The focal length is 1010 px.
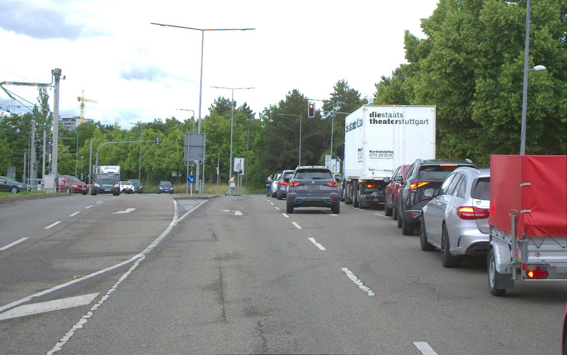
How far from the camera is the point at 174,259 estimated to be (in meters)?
15.4

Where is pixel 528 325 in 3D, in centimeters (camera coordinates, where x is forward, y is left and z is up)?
(956, -233, -142)

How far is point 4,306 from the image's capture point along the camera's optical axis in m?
10.4

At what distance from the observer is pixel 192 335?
886 cm

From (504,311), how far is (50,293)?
500cm

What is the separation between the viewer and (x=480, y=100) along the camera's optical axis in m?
43.1

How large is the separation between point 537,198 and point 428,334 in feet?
7.87

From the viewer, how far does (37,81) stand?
214ft

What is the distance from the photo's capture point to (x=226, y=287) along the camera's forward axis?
1215 centimetres

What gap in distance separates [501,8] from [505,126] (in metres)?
5.04

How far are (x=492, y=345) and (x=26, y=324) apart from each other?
4.20m

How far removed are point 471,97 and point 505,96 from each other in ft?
7.91

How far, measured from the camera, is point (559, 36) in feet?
139

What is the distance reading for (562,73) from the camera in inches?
1666

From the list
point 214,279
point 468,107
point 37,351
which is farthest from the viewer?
point 468,107

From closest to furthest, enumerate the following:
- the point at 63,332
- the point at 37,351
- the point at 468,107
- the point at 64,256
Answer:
the point at 37,351, the point at 63,332, the point at 64,256, the point at 468,107

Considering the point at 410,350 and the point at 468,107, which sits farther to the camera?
the point at 468,107

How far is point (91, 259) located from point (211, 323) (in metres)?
6.26

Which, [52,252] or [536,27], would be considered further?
[536,27]

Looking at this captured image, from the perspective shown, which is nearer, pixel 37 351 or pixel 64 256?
pixel 37 351

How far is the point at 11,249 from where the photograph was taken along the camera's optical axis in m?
16.8

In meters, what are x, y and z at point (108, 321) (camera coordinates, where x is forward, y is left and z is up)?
(9.52, 1.63, -1.38)

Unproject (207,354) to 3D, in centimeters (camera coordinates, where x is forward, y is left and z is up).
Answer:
(792, 58, -140)
